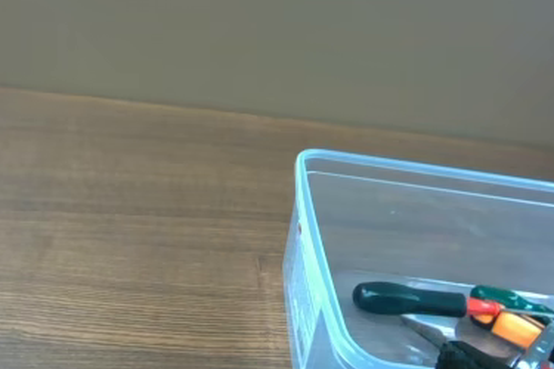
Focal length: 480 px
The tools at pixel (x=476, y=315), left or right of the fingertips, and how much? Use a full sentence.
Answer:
The side-to-side move that centers the gripper on the tools at pixel (x=476, y=315) is 187 mm to the right.
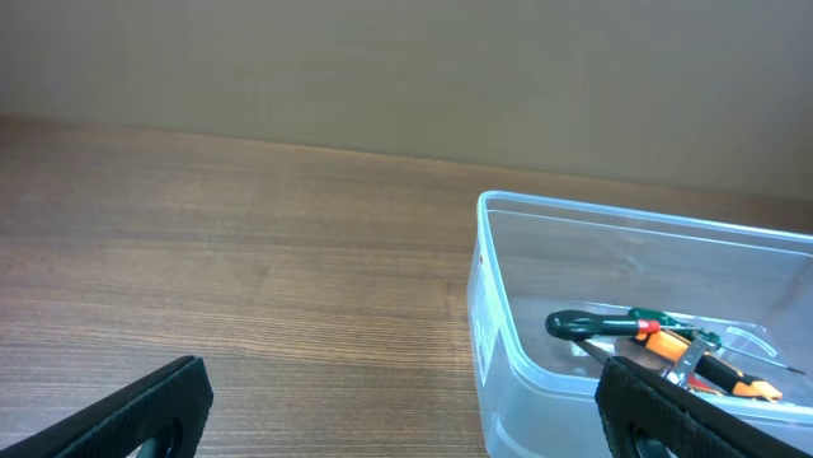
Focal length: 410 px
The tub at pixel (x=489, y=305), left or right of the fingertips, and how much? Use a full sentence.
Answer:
The side-to-side move that centers the gripper on the tub at pixel (x=489, y=305) is 50 mm to the right.
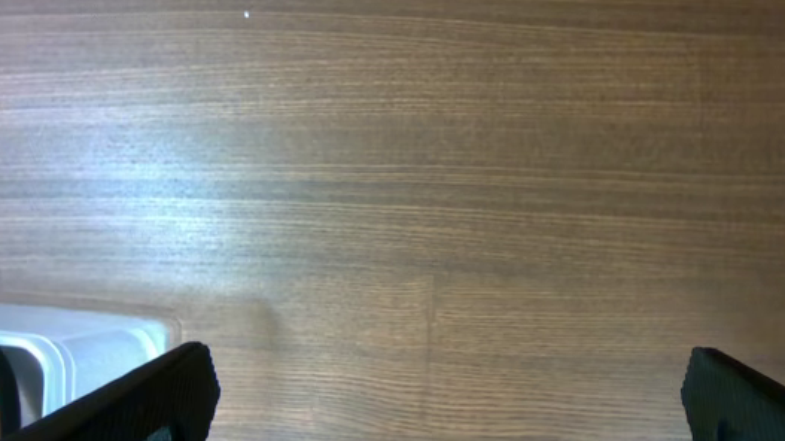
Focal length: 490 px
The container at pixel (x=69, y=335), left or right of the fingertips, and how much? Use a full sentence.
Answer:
The side-to-side move that centers the gripper on the container at pixel (x=69, y=335) is 266 mm to the left.
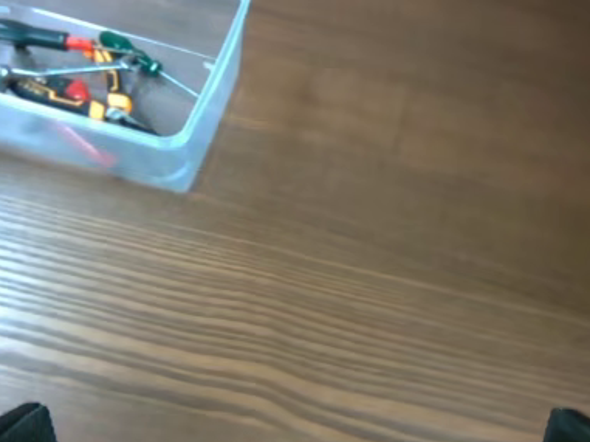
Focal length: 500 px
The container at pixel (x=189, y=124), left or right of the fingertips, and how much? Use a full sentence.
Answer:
The side-to-side move that centers the gripper on the container at pixel (x=189, y=124) is 86 mm to the left.
